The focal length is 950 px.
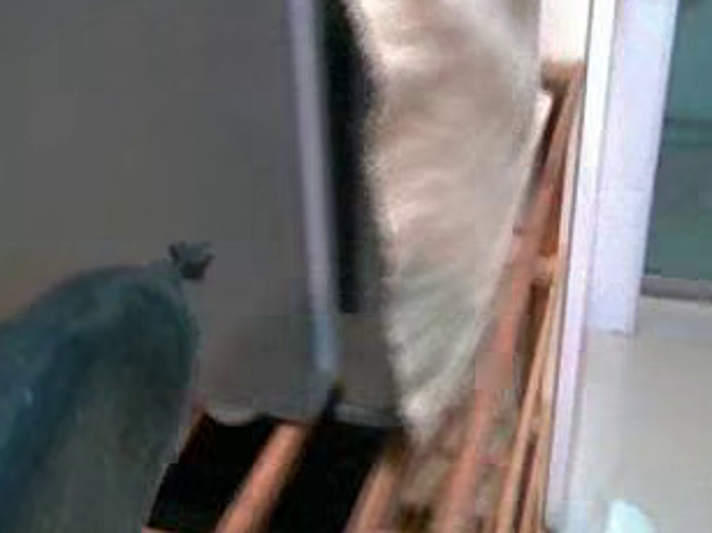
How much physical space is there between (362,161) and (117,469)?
0.231 metres

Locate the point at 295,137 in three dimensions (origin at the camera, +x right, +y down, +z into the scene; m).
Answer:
(-0.019, -0.041, 0.301)

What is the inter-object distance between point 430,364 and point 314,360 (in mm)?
42

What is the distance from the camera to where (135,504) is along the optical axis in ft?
0.281

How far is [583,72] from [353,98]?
51.2cm

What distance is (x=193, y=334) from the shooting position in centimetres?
10.2

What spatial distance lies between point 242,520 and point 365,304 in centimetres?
8.9

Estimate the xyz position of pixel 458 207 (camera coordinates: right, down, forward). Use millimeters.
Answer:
(37, -21, 338)

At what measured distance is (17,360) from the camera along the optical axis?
0.238 feet

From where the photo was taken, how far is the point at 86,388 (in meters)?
0.073

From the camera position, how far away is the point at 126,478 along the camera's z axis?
0.269 ft

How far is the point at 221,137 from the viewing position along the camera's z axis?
311 mm

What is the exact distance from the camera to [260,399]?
368 millimetres

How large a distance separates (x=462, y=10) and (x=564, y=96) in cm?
42.4

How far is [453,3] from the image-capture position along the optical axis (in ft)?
0.996

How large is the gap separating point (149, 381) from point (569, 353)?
0.847 meters

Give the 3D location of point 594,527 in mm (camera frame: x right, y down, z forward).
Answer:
(277, 302, 1096)

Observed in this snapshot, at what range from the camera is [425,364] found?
33.9 cm
